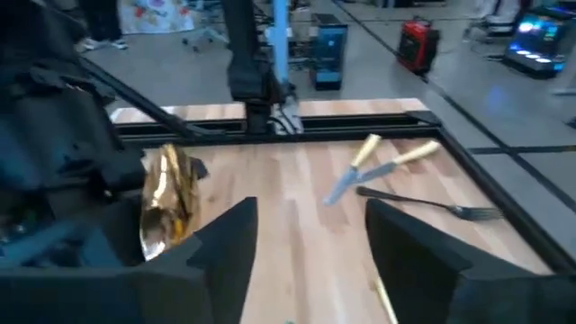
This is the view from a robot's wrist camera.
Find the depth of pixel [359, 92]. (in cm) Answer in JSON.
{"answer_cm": 239.8}
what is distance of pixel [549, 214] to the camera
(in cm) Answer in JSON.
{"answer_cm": 134.5}
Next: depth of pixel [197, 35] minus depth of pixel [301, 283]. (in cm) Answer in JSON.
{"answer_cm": 323.9}
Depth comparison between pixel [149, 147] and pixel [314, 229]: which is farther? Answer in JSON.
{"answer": "pixel [149, 147]"}
